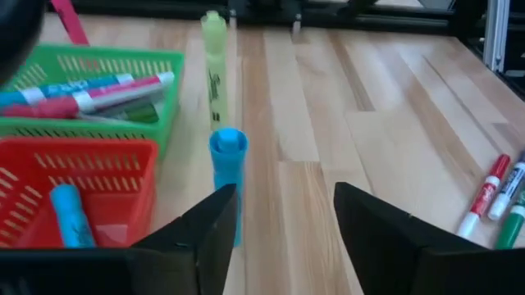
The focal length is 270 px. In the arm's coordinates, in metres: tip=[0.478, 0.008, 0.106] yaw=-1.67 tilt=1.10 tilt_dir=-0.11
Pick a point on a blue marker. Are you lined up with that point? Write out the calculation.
Blue marker: at (74, 224)
Where the gripper would land if lowered vertically: (274, 284)
Error right in the picture ~ -0.146 m
Error up in the picture ~ 0.030 m
Picture right, in the arm's axes = (cos(yaw), sin(yaw)) = (cos(-1.67), sin(-1.67)) = (-0.099, -0.995)
Picture up, in the arm's axes = (-sin(yaw), cos(yaw)) = (0.995, -0.099)
Move = error right * picture right + error up * picture up = -0.146 * (-0.099, -0.995) + 0.030 * (0.995, -0.099) = (0.044, 0.142) m
New position = tip + move = (0.478, 0.008) + (0.044, 0.142) = (0.522, 0.150) m
Length of the move = sqrt(0.044**2 + 0.142**2) = 0.149 m
Lined up (within 0.02 m)? 0.149 >= 0.02, so no
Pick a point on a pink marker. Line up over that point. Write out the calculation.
Pink marker: at (86, 102)
Where the gripper would land if lowered vertically: (274, 284)
Error right in the picture ~ -0.157 m
Error up in the picture ~ 0.118 m
Picture right, in the arm's axes = (cos(yaw), sin(yaw)) = (cos(-1.67), sin(-1.67)) = (-0.099, -0.995)
Picture up, in the arm's axes = (-sin(yaw), cos(yaw)) = (0.995, -0.099)
Move = error right * picture right + error up * picture up = -0.157 * (-0.099, -0.995) + 0.118 * (0.995, -0.099) = (0.133, 0.145) m
New position = tip + move = (0.478, 0.008) + (0.133, 0.145) = (0.611, 0.153) m
Length of the move = sqrt(0.133**2 + 0.145**2) = 0.197 m
Lined up to begin with (within 0.02 m)? 0.197 >= 0.02, so no
